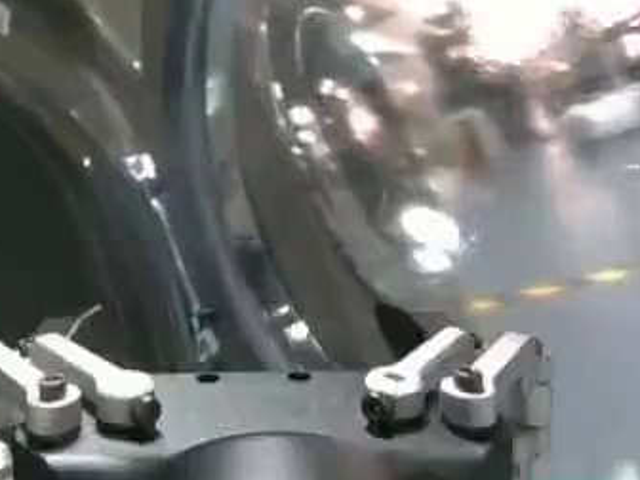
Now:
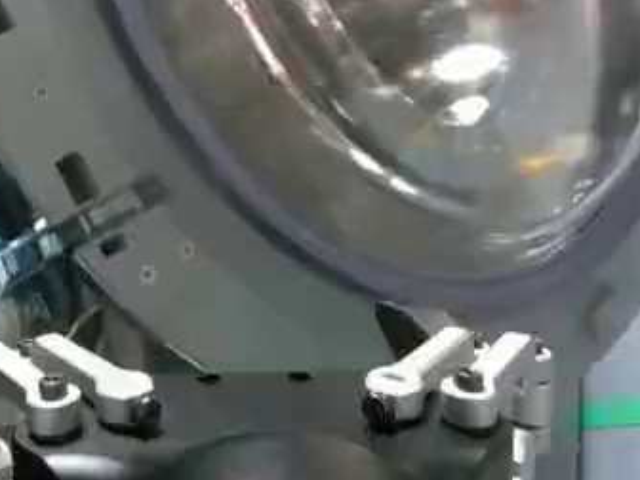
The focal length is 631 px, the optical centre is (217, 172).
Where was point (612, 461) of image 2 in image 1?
out of view
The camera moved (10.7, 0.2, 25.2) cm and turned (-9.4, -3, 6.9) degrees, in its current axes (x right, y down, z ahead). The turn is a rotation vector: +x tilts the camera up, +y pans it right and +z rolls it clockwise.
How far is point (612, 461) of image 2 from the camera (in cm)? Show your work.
Same point in image 1: out of view, so can't triangulate
Estimated depth ≈ 62.6 cm
